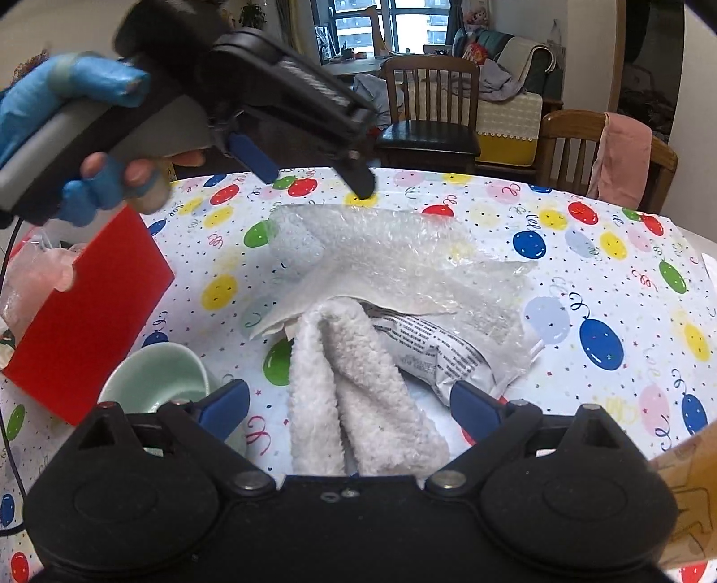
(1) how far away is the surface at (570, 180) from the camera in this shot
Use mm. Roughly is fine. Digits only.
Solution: 702
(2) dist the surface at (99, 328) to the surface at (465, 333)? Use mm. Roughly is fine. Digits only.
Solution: 297
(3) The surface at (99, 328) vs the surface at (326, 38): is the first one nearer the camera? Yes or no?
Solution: Yes
